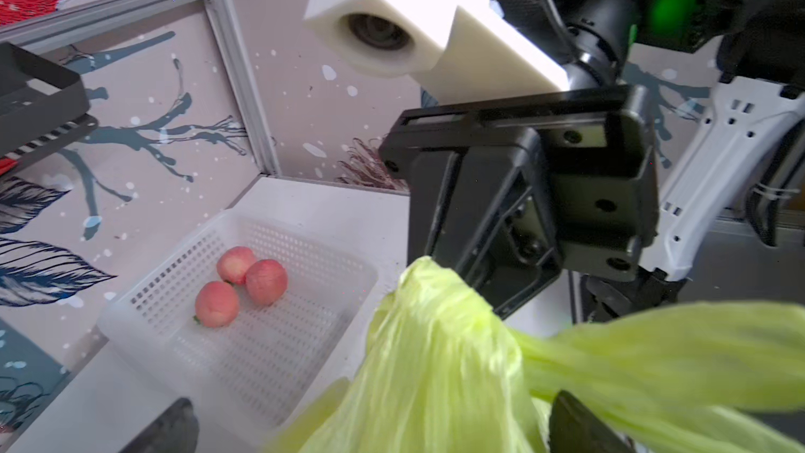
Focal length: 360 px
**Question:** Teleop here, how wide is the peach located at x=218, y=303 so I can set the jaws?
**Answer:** 6.5 cm

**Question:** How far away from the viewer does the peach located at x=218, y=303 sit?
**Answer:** 55.4 cm

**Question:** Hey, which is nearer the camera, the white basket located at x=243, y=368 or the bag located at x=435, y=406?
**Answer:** the bag

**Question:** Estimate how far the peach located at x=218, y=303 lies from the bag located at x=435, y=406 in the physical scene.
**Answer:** 53.5 cm

